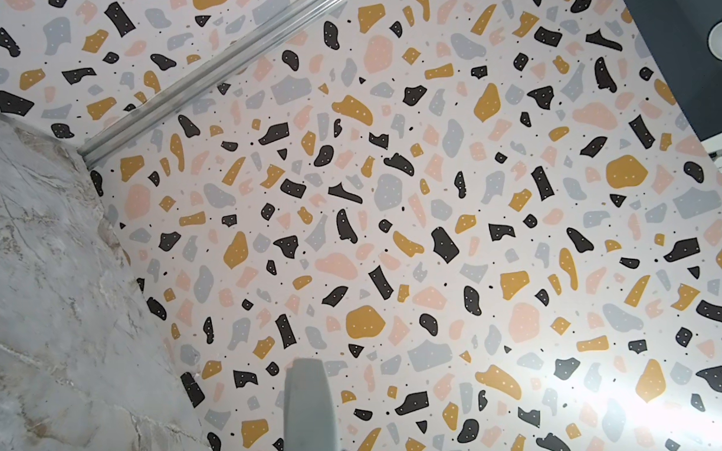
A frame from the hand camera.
The z-distance from the camera to pixel x=441, y=152 is 28.7 inches.
Straight-line distance, pixel x=242, y=336 to pixel x=252, y=428: 5.8 inches.
Pixel x=673, y=117 and pixel x=39, y=239 differ in depth, and the closer of them is pixel x=39, y=239.
In camera coordinates, pixel x=534, y=121 has a depth of 29.3 inches.
From where the picture was taken, pixel x=338, y=344 is about 26.6 inches away.
